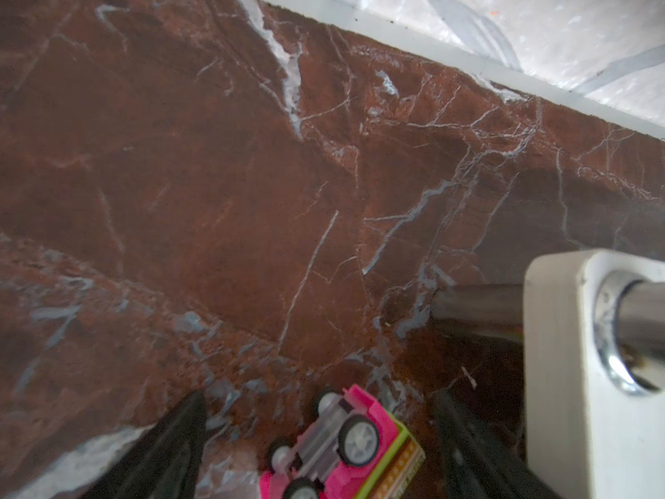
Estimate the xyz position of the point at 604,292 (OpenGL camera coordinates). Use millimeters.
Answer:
(69, -10, -73)

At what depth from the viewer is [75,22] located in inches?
3.96

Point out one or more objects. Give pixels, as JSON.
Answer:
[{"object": "chrome shelf post", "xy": [661, 323]}]

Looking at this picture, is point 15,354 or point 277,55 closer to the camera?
point 15,354

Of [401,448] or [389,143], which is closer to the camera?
[401,448]

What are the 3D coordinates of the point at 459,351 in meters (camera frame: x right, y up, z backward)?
(0.061, -0.046, -0.137)

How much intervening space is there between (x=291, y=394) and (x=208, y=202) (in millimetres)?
77

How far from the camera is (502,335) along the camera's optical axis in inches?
4.17

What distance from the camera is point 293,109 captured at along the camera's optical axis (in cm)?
12.5

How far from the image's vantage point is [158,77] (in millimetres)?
108

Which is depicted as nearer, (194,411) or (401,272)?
(194,411)

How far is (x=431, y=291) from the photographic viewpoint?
0.447 feet

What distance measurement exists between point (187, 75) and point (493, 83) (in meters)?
0.169

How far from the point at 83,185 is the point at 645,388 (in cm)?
17.5

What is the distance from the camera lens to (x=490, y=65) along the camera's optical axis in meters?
0.191

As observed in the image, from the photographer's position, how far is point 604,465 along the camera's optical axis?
0.222 feet

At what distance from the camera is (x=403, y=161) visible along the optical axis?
14.2 cm
